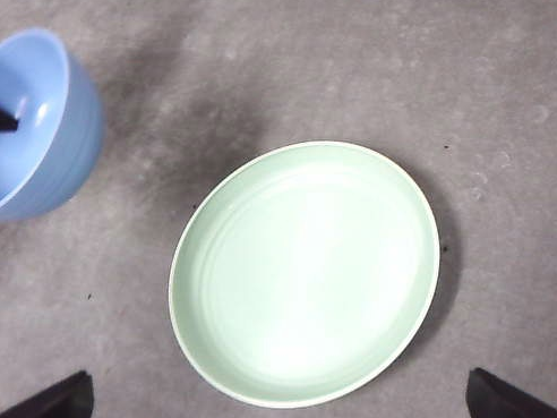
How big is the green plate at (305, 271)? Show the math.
Physical size ≈ 19.4 cm
Opposite edges: (202, 376), (405, 173)
Size in the image = √((405 - 202)² + (376 - 173)²) = 287 px
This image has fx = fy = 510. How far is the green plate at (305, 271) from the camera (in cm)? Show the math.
Depth = focal length · physical size / size in the image = 510 · 19.4 / 287 = 34.5 cm
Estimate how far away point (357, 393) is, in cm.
33.0
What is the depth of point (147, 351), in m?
0.40
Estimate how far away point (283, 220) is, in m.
0.40
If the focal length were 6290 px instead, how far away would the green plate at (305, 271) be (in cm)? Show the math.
Depth = focal length · physical size / size in the image = 6290 · 19.4 / 287 = 425.2 cm
